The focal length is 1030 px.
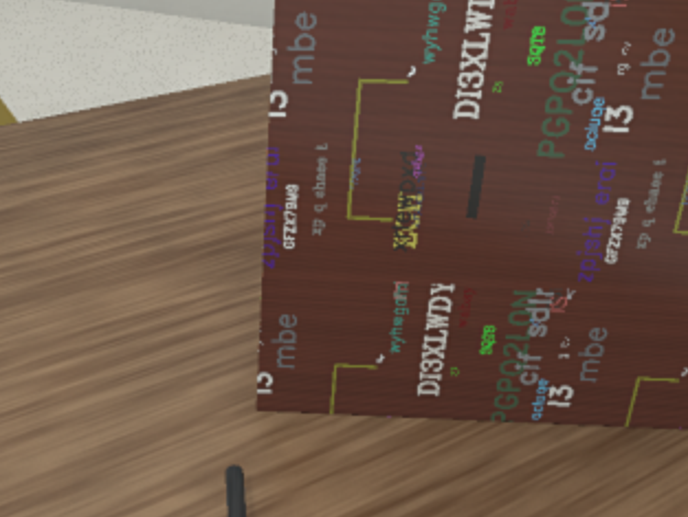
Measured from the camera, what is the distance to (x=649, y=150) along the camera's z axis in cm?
36.4

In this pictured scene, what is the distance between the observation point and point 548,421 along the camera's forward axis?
0.42 metres

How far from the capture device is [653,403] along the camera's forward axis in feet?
1.38

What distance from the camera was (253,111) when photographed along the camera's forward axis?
0.68 metres

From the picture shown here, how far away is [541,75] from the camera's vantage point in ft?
1.14

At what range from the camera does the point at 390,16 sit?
0.33 meters

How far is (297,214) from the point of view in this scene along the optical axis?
1.212 ft

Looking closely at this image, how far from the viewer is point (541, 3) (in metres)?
0.33
